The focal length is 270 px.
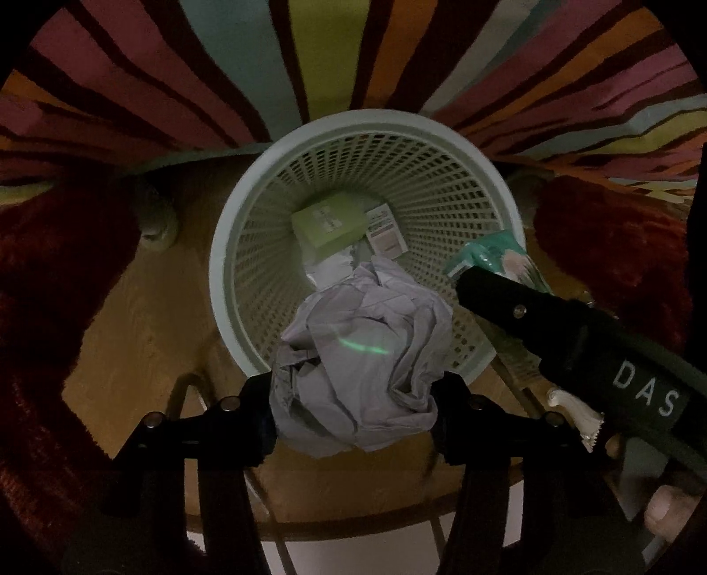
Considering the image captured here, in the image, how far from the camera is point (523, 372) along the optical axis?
0.098 metres

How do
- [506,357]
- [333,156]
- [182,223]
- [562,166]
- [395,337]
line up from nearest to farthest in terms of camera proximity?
[395,337]
[506,357]
[333,156]
[562,166]
[182,223]

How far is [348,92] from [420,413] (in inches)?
6.87

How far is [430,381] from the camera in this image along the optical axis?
0.086 m

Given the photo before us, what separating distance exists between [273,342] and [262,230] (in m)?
0.097

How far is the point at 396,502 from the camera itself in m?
0.619

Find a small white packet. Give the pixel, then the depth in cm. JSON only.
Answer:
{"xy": [387, 230], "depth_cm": 37.2}

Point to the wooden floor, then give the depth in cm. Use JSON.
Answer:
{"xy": [146, 336], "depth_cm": 38.7}

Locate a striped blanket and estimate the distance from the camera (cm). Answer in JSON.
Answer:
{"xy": [265, 67], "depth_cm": 9.7}

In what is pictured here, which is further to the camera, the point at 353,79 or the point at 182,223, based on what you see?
the point at 182,223

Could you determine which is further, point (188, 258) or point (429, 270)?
point (188, 258)

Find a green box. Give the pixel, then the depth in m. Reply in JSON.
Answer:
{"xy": [327, 226], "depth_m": 0.319}

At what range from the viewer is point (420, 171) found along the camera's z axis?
0.758 ft

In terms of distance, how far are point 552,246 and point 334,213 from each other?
285 mm

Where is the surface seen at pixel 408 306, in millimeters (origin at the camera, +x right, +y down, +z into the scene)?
(18, 6, 88)

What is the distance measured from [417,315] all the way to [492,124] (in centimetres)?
19.4

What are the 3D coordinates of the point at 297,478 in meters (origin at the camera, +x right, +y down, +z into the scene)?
(-0.134, 0.456, 0.524)

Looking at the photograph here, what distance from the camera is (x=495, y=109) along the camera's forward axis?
143 millimetres

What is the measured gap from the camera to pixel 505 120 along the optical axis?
159mm

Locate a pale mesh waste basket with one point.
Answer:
(248, 221)

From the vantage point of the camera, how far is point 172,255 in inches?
14.37

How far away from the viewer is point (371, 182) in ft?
1.022
